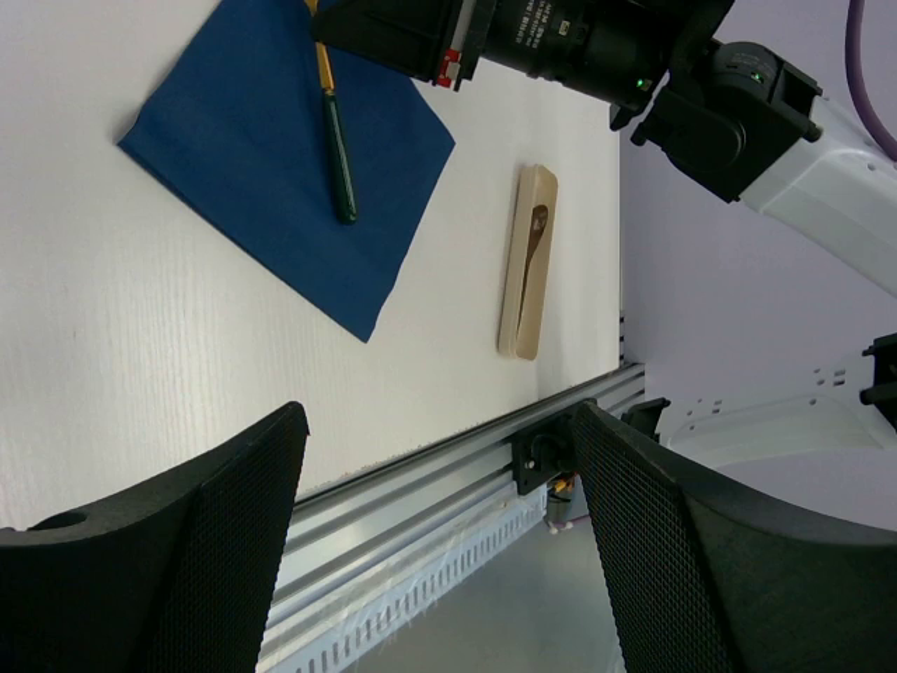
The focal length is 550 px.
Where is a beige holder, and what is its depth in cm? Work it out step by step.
Position in the image: (529, 258)
Edges: (516, 358), (540, 166)
Size in pixels = √((540 - 516)² + (358 - 166)²) = 193 px
True size ≈ 19.8 cm
Distance = focal length · true size / size in pixels = 550 · 19.8 / 193 = 56.4 cm
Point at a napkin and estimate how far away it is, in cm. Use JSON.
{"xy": [337, 260], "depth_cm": 38.2}
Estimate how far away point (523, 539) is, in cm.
61.8
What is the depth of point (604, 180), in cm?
74.1
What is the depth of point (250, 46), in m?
0.319
